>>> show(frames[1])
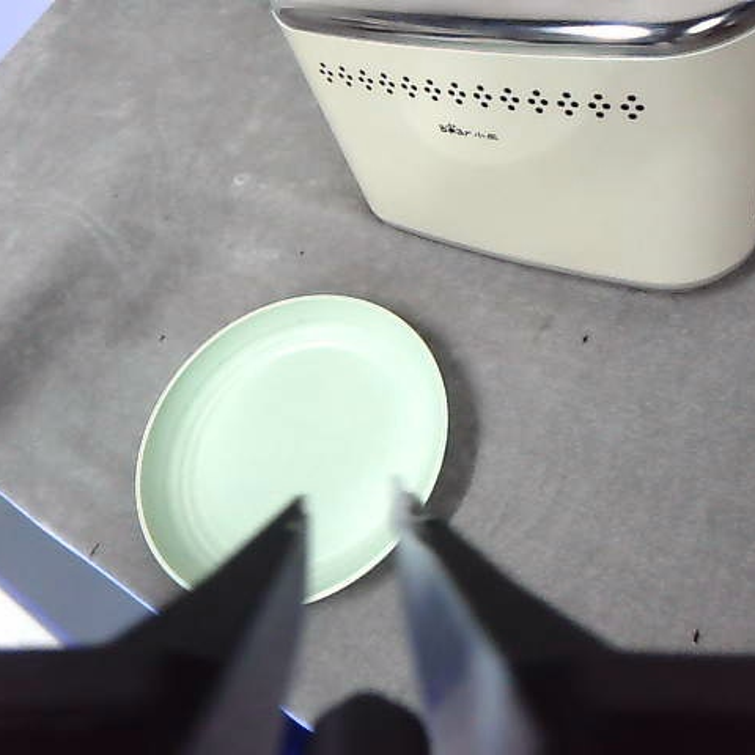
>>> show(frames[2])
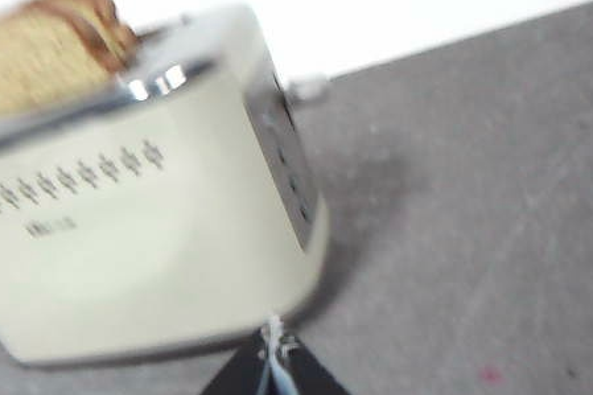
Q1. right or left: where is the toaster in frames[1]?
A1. right

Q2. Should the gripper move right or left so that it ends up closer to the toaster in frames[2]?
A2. left

